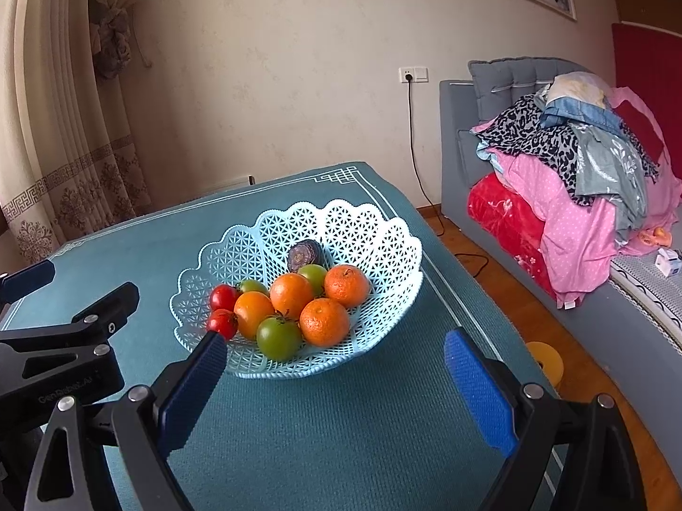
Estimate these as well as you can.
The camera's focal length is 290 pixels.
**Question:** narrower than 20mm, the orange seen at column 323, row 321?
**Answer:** no

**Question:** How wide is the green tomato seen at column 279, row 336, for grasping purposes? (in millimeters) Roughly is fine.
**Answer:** 33mm

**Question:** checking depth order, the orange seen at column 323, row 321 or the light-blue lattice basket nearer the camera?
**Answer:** the orange

